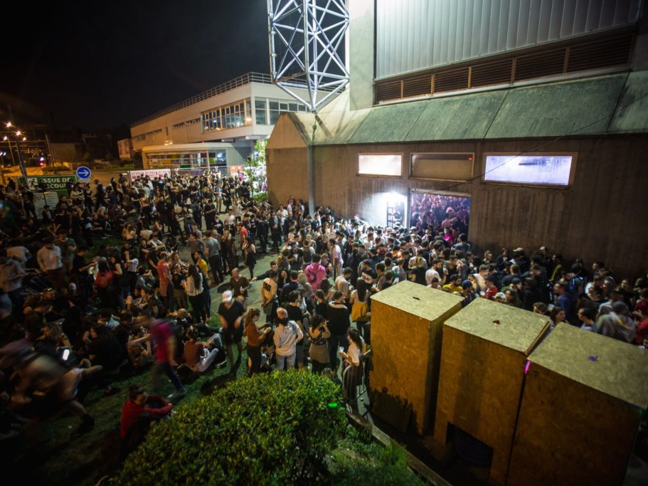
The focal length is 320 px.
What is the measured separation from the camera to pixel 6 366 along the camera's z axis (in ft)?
17.0

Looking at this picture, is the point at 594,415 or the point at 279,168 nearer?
the point at 594,415

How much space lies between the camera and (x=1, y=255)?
30.2 feet

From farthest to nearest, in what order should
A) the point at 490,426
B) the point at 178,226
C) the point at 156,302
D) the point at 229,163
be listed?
the point at 229,163 → the point at 178,226 → the point at 156,302 → the point at 490,426

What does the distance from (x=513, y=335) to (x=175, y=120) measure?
6537cm

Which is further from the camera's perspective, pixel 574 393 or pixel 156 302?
pixel 156 302

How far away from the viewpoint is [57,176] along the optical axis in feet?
59.7

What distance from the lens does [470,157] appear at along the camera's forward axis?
429 inches

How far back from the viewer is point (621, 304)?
210 inches

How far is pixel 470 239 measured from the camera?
1139cm

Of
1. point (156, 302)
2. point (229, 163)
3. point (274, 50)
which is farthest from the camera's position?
point (229, 163)

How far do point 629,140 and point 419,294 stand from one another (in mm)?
7668

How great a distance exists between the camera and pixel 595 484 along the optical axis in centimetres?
285

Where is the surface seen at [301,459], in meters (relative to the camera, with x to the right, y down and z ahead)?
(-0.23, 2.29, 3.45)

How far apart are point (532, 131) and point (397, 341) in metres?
8.50

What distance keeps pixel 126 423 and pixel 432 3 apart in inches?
637

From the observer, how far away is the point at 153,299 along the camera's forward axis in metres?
7.83

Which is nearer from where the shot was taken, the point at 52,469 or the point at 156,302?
the point at 52,469

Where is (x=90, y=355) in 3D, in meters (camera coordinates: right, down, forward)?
(-4.39, 2.11, 6.24)

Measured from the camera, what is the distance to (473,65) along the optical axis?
12021mm

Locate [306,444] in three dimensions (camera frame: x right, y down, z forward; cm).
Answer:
(-18, 216, 349)

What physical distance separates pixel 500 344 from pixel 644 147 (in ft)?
26.4

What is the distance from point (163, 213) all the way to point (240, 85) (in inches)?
1148
